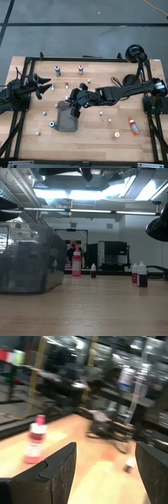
Q1. Sideways, where's the pink-capped bottle at 34,439 compared to the fingertips in m?
A1. 0.135 m to the left

Q2. How far ahead of the fingertips, along the approach axis, is the pink-capped bottle at 34,439 in m?
A2. 0.209 m

